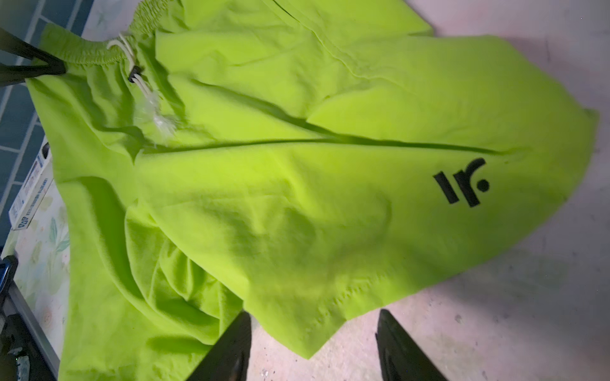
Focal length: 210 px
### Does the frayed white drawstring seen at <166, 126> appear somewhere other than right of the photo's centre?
yes

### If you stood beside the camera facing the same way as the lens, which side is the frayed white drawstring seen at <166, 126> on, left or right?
left

